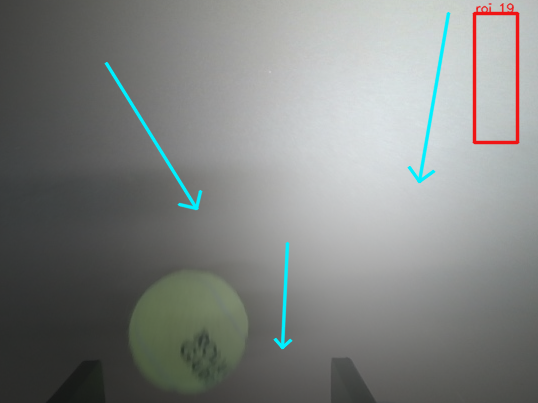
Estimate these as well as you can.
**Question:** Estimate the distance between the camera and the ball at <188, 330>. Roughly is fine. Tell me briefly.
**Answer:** Maybe 210 mm.

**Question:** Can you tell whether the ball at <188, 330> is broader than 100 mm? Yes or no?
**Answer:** no

